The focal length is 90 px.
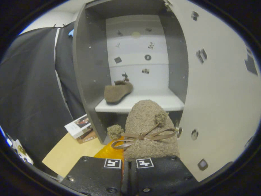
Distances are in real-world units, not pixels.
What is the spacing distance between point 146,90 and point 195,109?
33.0cm

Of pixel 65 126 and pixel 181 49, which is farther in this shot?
pixel 65 126

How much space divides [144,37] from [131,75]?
0.917 feet

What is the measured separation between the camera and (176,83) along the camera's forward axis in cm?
38.4

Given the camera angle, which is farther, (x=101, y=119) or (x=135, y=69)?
(x=135, y=69)

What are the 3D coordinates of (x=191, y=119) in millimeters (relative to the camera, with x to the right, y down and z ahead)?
(178, 68, 221)

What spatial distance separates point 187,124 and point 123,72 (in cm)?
44.3

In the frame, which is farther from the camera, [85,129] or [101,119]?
[85,129]

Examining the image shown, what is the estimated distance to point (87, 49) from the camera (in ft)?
0.890

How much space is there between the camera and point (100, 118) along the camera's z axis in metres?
0.384

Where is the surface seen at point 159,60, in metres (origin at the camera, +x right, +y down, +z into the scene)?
(0.163, -0.243, 0.466)

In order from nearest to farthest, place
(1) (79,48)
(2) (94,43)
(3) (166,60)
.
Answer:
1. (1) (79,48)
2. (2) (94,43)
3. (3) (166,60)

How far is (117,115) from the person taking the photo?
0.617 m

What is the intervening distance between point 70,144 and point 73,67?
0.822 meters

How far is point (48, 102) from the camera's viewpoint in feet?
2.276

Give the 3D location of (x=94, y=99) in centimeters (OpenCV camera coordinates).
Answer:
(-14.0, 0.6, 34.1)

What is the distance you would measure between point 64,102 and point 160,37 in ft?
3.969

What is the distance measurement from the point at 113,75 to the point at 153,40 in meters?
0.340

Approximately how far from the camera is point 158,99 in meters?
0.374

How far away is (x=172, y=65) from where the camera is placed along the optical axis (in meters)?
0.392

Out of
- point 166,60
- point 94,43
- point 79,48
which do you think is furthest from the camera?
point 166,60

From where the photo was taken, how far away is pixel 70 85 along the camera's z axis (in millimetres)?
860

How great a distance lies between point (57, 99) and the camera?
822 mm
